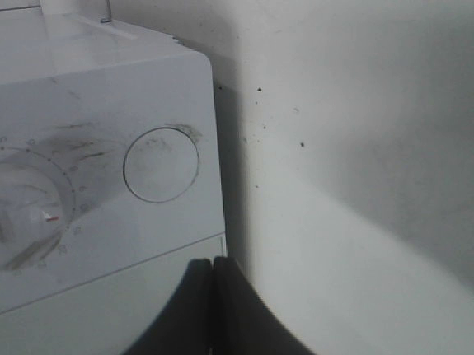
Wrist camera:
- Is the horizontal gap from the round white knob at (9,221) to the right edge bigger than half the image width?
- Yes
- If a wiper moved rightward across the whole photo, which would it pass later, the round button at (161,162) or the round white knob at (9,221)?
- The round button
